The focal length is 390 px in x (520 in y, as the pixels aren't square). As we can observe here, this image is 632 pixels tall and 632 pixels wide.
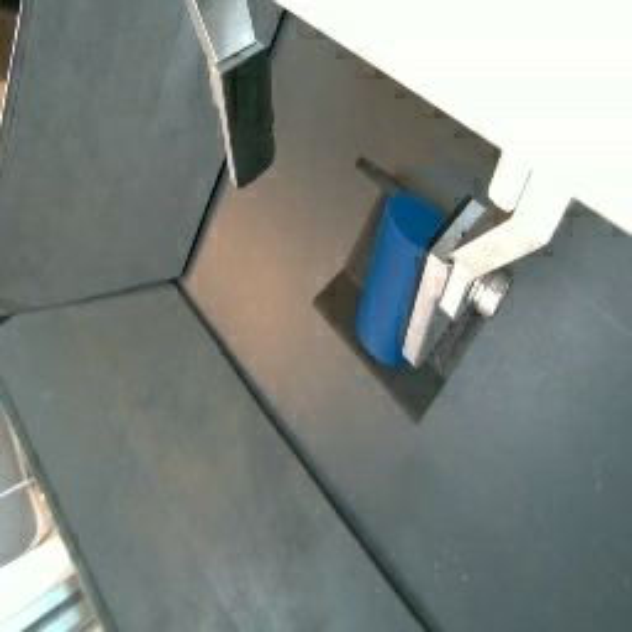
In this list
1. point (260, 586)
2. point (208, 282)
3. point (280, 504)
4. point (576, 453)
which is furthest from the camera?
point (208, 282)

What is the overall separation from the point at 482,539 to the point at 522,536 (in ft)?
0.100

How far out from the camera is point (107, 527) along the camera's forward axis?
0.375 m

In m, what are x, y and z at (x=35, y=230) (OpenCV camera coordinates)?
(-0.310, -0.072, 0.433)

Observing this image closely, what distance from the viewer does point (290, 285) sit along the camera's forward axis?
40.4 centimetres

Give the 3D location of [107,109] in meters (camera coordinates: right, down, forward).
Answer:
(-0.208, -0.160, 0.395)

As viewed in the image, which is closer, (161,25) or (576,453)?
(576,453)

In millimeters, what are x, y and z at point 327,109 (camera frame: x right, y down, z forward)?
(18, -149, 371)

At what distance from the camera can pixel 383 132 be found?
1.132 ft

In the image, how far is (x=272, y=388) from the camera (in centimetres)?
42.4

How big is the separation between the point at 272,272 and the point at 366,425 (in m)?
0.154

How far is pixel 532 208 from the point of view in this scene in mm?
91

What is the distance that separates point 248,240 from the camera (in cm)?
42.7

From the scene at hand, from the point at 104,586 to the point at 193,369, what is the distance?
0.577 feet

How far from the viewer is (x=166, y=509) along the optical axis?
0.380m

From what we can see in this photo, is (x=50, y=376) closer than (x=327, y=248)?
No

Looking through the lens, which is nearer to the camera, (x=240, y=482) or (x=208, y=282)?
(x=240, y=482)

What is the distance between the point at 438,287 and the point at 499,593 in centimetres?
29.7

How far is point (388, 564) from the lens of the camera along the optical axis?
0.368m

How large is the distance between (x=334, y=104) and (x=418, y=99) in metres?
0.080

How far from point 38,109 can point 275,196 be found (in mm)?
248

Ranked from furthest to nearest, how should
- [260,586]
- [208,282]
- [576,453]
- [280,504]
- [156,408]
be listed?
1. [208,282]
2. [156,408]
3. [280,504]
4. [260,586]
5. [576,453]

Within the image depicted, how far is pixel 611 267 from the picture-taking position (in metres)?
0.271
